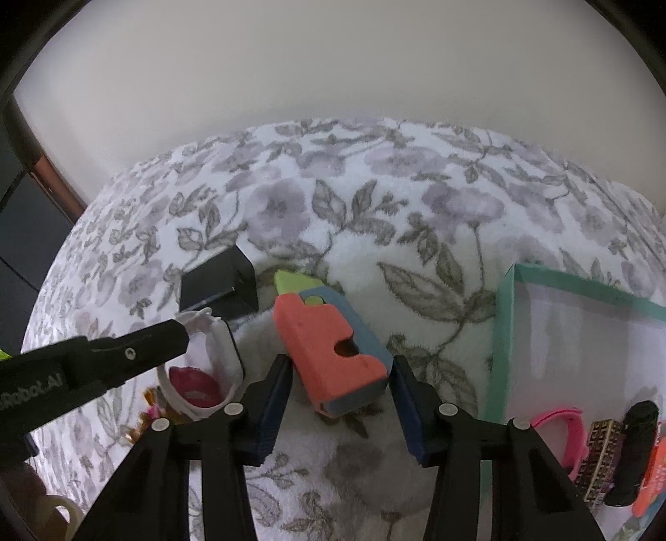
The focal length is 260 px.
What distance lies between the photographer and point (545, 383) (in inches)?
4.23

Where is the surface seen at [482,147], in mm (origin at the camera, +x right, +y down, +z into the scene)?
(159, -161, 216)

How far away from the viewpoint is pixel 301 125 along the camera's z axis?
293 mm

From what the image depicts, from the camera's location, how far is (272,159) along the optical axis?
0.259 metres

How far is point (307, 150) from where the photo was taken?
0.254m

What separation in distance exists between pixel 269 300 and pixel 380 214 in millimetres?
104

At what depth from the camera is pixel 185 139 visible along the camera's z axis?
38.3 cm

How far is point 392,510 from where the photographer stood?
0.097 metres

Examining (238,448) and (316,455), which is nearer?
(238,448)

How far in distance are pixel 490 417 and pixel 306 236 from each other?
6.73 inches

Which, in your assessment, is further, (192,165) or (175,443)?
(192,165)

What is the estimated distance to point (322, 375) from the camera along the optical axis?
0.330 ft

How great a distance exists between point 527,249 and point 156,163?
606 millimetres

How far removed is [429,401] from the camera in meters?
0.083

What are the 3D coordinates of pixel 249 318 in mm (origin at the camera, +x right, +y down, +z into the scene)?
(-60, 17, 166)

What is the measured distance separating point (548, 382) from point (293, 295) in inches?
6.37

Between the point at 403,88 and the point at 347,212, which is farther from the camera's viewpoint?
the point at 403,88

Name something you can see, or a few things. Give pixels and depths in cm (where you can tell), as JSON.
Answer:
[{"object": "pink band", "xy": [558, 420]}, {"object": "teal-rimmed white box", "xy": [502, 333], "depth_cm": 11.5}]
